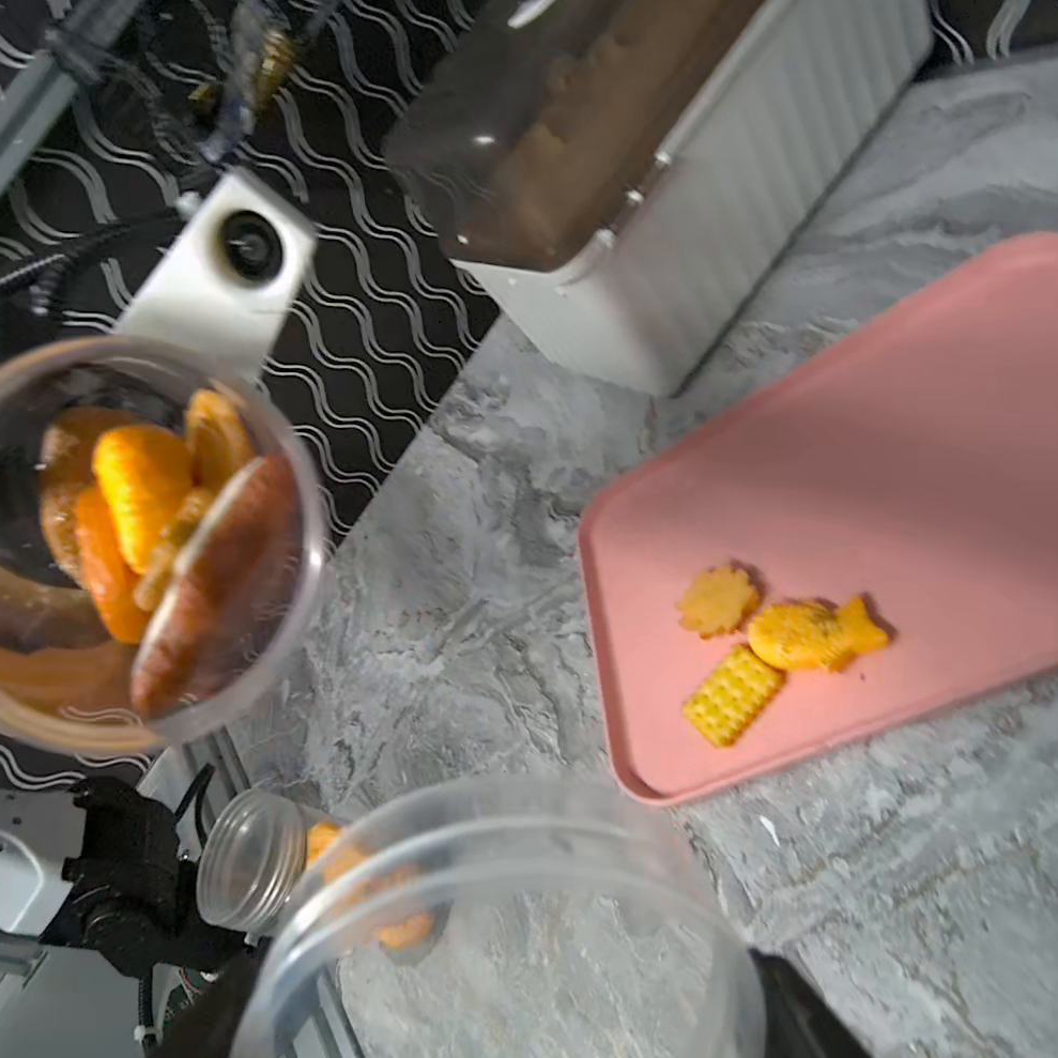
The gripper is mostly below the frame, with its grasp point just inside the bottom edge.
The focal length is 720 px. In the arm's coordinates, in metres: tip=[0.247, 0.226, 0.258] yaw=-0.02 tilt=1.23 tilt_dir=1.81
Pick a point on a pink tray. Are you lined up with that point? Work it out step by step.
Pink tray: at (1023, 466)
Going straight down, the gripper lands at: (515, 1003)
Offset right in the picture ≈ 0.122 m
Offset up in the picture ≈ 0.236 m
Picture right, in the arm's axes = (cos(yaw), sin(yaw)) = (cos(-0.02), sin(-0.02)) = (1.000, -0.020)
Picture up, in the arm's axes = (-sin(yaw), cos(yaw)) = (0.020, 1.000)
Move = offset right × picture right + offset up × picture up = 0.122 × (1.000, -0.020) + 0.236 × (0.020, 1.000) = (0.127, 0.234) m
New position = tip + move = (0.247, 0.226) + (0.127, 0.234) = (0.374, 0.460) m
Length of the move = √(0.127² + 0.234²) = 0.266 m
Lined up (within 0.02 m)? 0.266 ≥ 0.02, so no
